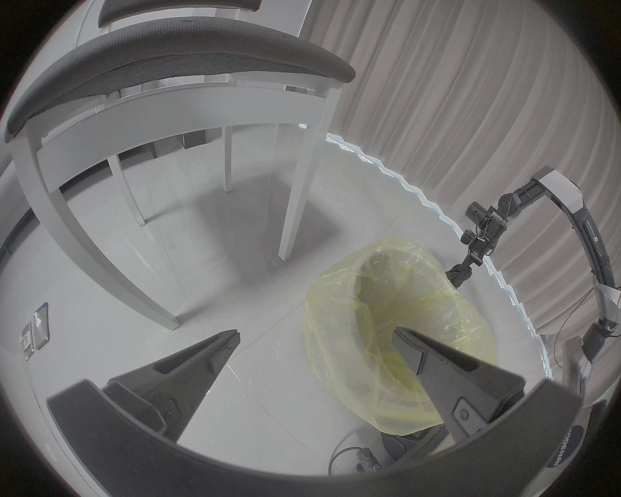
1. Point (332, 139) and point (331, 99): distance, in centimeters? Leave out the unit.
149.7
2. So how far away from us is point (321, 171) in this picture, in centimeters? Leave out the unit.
89.3
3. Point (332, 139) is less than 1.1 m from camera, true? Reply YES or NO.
NO.
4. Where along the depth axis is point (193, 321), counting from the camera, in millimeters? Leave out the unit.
309
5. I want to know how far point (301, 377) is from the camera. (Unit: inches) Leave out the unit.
12.1
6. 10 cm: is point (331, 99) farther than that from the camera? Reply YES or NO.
YES.
